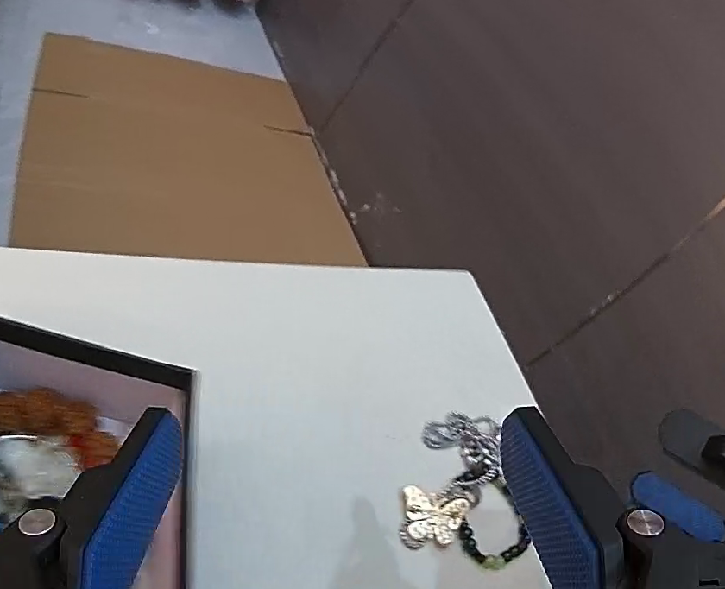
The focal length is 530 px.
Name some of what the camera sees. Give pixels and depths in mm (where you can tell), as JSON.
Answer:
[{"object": "dark bead bracelet", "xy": [494, 549]}, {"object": "black open jewelry box", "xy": [179, 536], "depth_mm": 157}, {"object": "silver chain", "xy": [460, 437]}, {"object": "white table", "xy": [318, 346], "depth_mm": 308}, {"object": "dark wood wall", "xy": [637, 61], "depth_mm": 629}, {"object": "butterfly pendant", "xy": [434, 516], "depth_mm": 276}]

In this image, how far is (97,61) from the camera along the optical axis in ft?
3.315

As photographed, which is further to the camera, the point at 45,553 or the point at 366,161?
the point at 366,161

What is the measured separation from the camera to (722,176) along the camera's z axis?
545 millimetres

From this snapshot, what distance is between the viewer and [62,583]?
6.0 cm

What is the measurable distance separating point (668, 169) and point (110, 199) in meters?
0.867

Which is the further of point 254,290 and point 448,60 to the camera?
point 448,60

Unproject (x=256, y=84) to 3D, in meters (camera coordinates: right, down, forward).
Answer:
(-0.272, -0.544, 1.287)

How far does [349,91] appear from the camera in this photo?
1.146m

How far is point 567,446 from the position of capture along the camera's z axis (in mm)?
719

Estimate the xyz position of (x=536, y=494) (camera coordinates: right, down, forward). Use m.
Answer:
(0.032, 0.037, 0.089)

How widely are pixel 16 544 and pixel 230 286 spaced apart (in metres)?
0.240

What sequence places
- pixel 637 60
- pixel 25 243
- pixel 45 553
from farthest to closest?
pixel 25 243, pixel 637 60, pixel 45 553

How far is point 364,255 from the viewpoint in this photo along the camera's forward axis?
1.097 metres

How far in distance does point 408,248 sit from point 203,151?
45.9 cm

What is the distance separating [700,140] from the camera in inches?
22.26

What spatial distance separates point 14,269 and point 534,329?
70.4 cm

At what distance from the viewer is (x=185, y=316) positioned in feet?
0.885
